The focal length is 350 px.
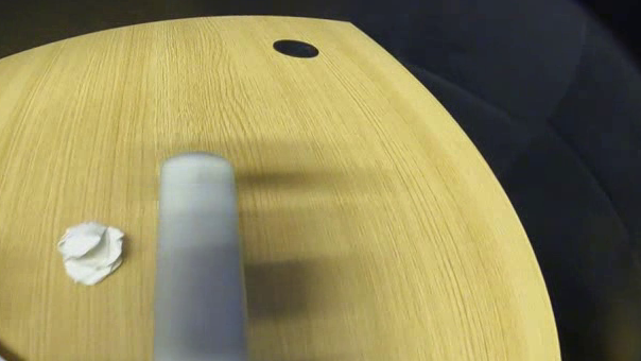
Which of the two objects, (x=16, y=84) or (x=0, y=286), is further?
(x=16, y=84)

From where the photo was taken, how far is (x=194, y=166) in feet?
0.471

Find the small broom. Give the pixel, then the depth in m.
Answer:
(201, 303), 0.104 m

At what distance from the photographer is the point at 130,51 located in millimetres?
330

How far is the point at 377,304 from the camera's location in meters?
0.191

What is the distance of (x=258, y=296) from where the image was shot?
174 mm

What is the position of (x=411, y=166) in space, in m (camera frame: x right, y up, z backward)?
(0.077, 0.017, -0.280)

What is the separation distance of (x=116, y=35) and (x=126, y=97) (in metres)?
0.185

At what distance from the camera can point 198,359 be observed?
9.0 centimetres

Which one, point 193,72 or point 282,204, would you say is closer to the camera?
point 282,204

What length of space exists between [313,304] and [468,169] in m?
0.214

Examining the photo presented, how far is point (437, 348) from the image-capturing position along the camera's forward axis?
0.182m

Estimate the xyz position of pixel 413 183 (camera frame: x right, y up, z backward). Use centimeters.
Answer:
(7.5, 0.1, -26.7)

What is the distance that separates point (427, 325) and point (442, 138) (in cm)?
20.3

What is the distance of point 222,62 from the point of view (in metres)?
0.331

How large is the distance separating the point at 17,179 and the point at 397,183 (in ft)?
0.965

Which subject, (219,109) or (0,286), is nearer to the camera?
(0,286)

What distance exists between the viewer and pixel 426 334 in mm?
186
